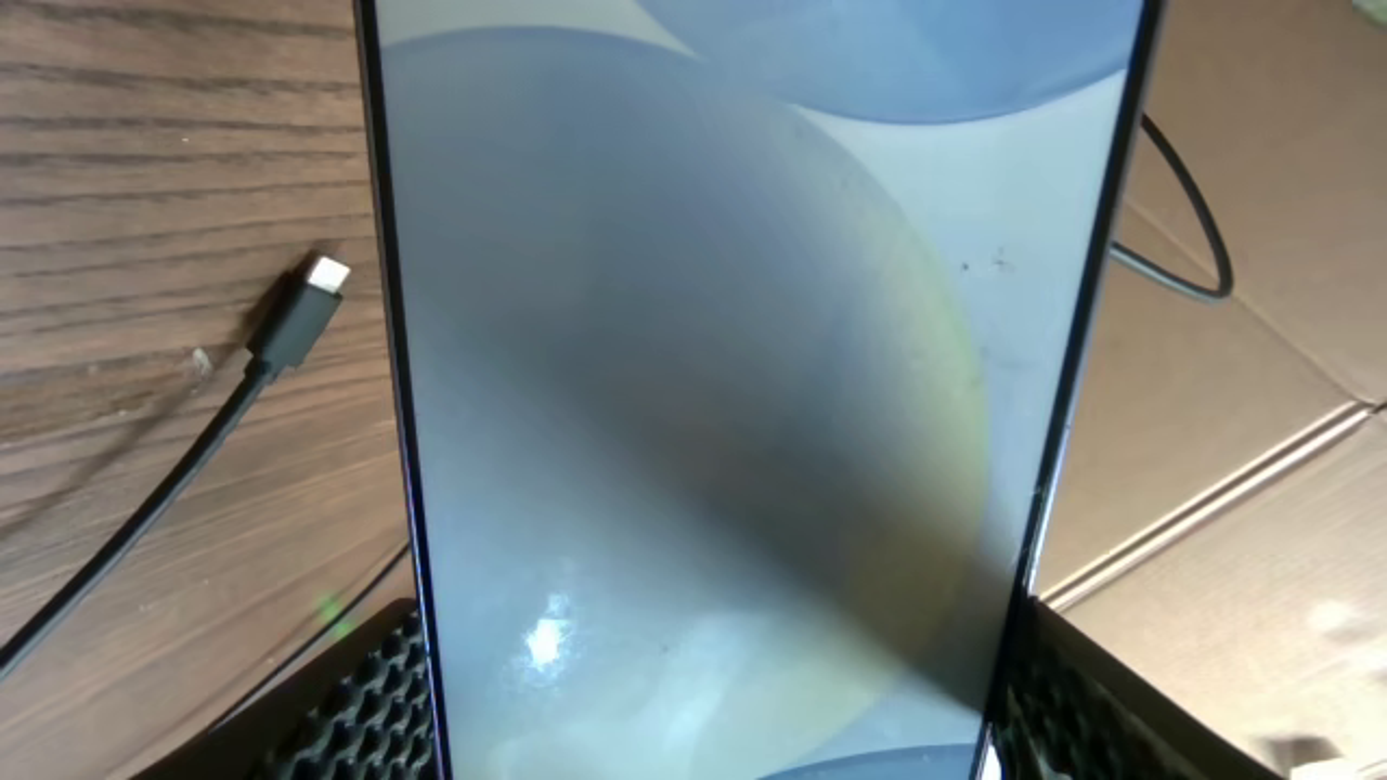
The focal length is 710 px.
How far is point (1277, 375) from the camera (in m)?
0.677
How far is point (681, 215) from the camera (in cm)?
7.0
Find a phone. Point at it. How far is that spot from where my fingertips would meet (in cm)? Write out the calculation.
Where the fingertips would meet: at (688, 640), depth ≈ 9.5 cm
Phone: at (744, 206), depth ≈ 6.9 cm
Ahead = object depth - fingertip depth = 6.9 - 9.5 = -2.6 cm
Right of the fingertips ≈ 0.6 cm
Down from the fingertips ≈ -5.2 cm
Distance = √(ahead² + right² + down²) = √((-2.6)² + 0.6² + (-5.2)²) = 5.8 cm
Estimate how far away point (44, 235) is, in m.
0.109
